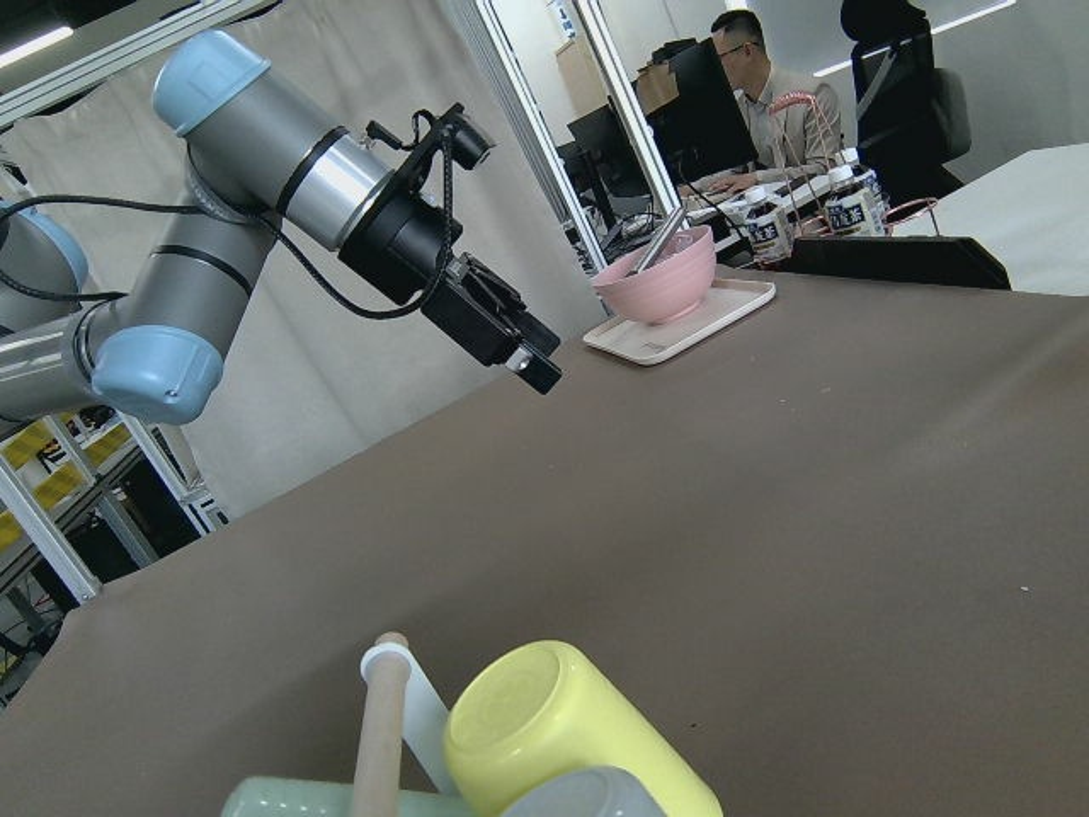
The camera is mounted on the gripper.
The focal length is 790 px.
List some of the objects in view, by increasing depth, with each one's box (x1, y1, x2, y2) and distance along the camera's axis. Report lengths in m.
1. yellow cup: [444, 642, 723, 817], 0.247 m
2. white plastic bottle: [825, 165, 887, 237], 1.068 m
3. white tray: [584, 279, 776, 366], 1.141 m
4. pink bowl: [590, 225, 715, 323], 1.148 m
5. white plastic bottle: [745, 187, 793, 267], 1.221 m

